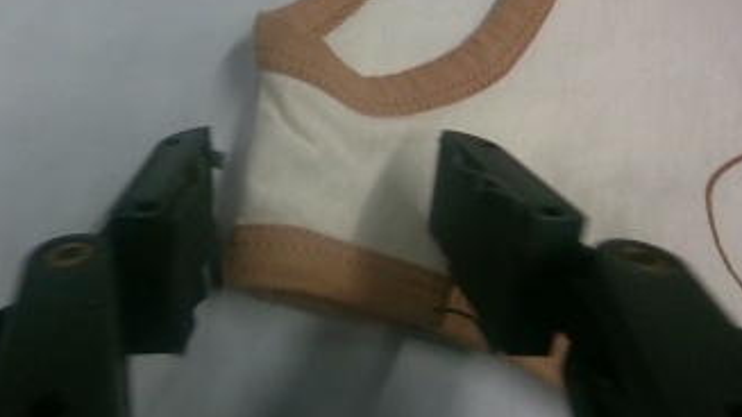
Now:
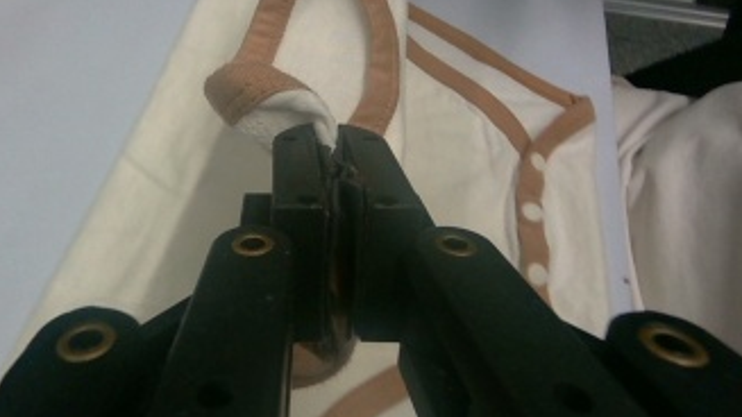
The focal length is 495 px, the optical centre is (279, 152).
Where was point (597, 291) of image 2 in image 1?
out of view
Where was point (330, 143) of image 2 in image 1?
moved
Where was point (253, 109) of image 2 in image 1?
moved
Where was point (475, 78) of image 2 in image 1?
out of view
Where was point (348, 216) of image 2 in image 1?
on the gripper
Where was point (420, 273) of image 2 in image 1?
on the gripper
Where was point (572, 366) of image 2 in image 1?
on the gripper
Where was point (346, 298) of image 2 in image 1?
on the gripper
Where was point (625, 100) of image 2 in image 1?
out of view
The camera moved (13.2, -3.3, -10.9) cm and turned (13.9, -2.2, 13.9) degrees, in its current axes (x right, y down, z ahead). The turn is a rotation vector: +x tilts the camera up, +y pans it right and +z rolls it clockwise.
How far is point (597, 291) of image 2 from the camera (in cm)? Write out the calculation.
Match in image 1: out of view, so can't triangulate
Depth by eye: about 19.3 cm
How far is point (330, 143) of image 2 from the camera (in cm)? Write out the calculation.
Match in image 1: it moved, so can't triangulate
Depth by eye: about 11.3 cm
